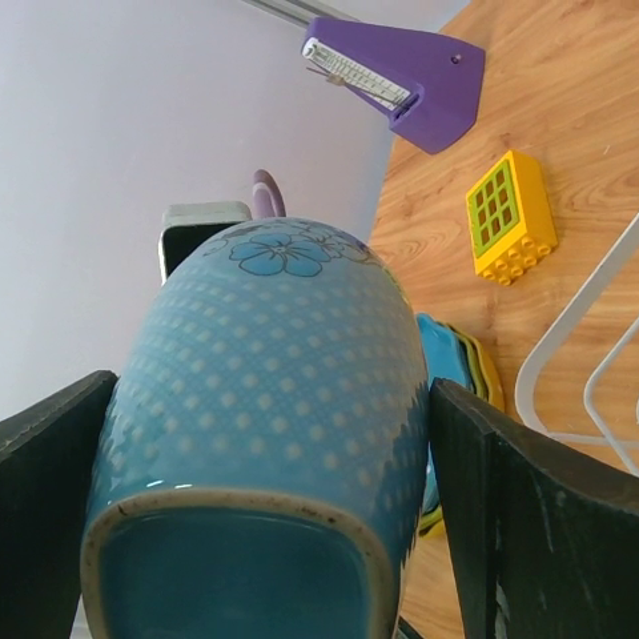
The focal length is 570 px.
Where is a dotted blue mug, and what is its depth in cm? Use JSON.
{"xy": [253, 513], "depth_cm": 9.9}
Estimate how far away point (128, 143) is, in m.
0.774
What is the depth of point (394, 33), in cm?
62.7
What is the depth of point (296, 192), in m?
0.836
